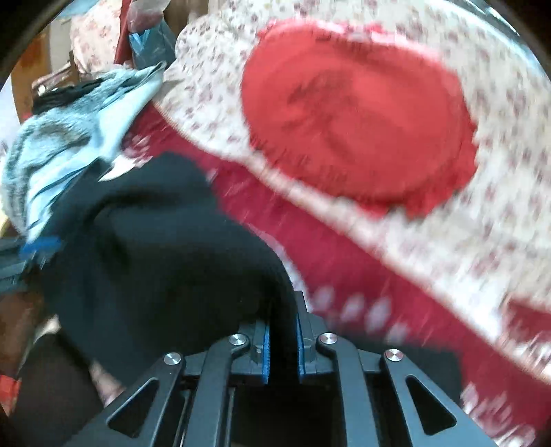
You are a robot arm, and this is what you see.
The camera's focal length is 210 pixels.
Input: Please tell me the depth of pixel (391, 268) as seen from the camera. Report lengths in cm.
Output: around 22.2 cm
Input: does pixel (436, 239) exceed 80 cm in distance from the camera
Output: no
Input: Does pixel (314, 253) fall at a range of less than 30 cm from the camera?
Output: yes
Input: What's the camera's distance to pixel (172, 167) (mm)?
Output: around 244 mm
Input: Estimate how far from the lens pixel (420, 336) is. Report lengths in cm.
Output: around 16.6 cm
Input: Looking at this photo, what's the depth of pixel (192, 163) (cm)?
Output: around 26.4 cm
